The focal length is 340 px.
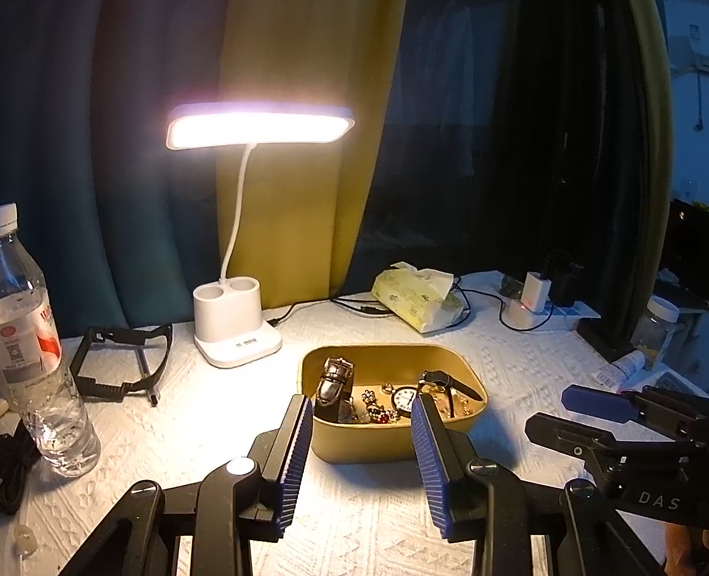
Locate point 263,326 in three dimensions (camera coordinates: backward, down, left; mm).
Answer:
(-442, 51, 124)

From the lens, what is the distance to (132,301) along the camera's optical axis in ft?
1.323

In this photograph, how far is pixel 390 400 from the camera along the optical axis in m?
0.332

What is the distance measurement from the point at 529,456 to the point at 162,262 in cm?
49.4

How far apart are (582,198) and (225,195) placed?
1044mm

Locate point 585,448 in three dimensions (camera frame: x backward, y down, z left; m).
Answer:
(-0.126, 0.079, -0.117)

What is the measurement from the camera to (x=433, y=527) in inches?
7.88

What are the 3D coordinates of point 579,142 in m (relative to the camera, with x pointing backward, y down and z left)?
(-0.848, -0.498, -0.730)

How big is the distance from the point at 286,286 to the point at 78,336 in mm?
344

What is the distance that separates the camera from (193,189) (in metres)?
0.404

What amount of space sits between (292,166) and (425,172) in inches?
14.45

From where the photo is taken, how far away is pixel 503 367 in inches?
15.98

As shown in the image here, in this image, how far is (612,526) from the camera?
42mm

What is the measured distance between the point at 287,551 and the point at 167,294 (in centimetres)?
37.3

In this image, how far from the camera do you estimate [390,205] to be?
65.1 cm

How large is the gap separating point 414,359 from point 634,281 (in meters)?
0.909

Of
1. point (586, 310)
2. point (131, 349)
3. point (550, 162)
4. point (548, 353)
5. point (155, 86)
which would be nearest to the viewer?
point (155, 86)

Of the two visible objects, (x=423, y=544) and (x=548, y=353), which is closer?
(x=423, y=544)

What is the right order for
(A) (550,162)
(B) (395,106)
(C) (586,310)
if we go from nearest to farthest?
(C) (586,310) < (B) (395,106) < (A) (550,162)

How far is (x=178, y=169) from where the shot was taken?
1.230 ft

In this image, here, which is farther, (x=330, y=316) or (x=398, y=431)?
(x=330, y=316)

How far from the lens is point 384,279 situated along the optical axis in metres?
0.519

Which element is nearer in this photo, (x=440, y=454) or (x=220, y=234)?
(x=440, y=454)
